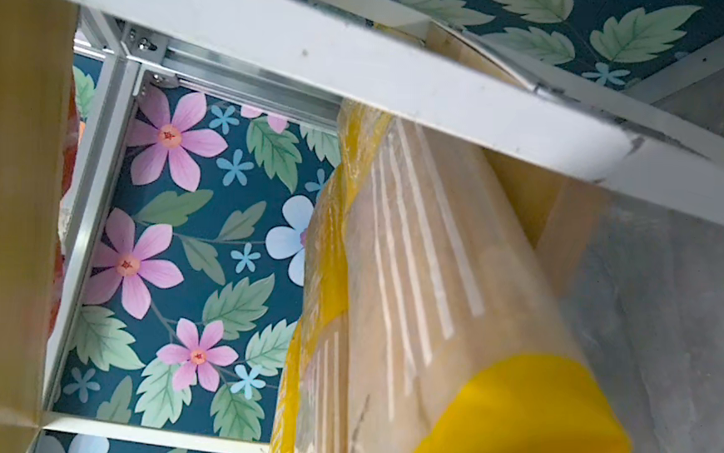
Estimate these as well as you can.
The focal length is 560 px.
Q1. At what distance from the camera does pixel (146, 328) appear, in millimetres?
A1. 566

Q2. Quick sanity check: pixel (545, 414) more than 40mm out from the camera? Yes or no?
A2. Yes

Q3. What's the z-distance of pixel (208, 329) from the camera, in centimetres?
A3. 57.7

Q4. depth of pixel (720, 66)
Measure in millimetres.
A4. 314

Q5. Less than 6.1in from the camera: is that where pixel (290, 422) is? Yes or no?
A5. No

